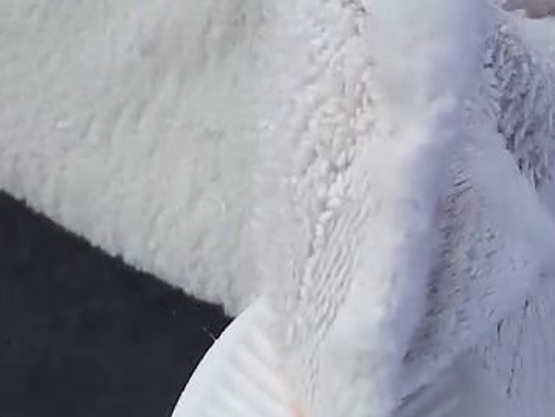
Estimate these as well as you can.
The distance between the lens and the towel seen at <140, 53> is 8.8 in.
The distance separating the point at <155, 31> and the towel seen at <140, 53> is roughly 0.3 in.
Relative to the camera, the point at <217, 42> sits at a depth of 8.6 in.
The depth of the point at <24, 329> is 9.2 in.
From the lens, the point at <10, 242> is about 9.5 in away.
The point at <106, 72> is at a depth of 9.0 in.
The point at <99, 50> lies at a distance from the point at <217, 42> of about 1.4 in.
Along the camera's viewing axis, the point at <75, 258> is 9.1 in out.
